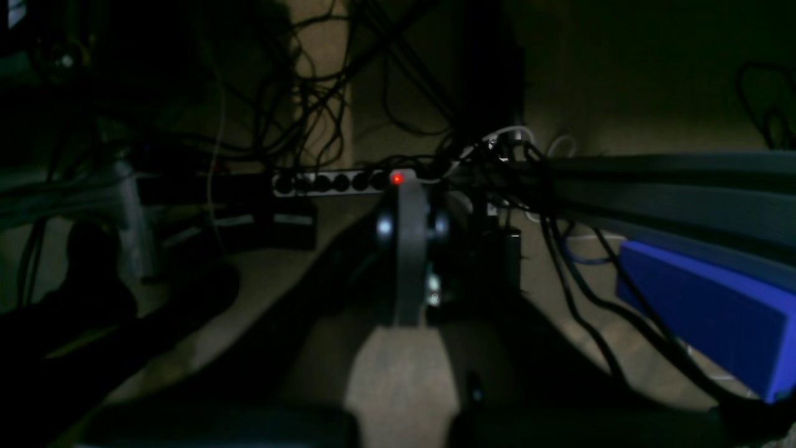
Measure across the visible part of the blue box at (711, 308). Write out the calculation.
Actual size ≈ 4.2 cm
Endpoints: (687, 342), (738, 272)
Size in the image = √((738 − 687)² + (342 − 272)²) = 87 px
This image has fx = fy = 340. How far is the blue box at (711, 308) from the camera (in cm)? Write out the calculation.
Distance from the camera = focal length × actual size ÷ size in the image = 340 × 4.2 ÷ 87 = 16.4 cm
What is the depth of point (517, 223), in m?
0.819
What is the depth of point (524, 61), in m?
0.777
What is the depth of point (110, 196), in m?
0.668
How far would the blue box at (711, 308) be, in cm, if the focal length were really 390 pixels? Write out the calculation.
Distance from the camera = focal length × actual size ÷ size in the image = 390 × 4.2 ÷ 87 = 18.8 cm
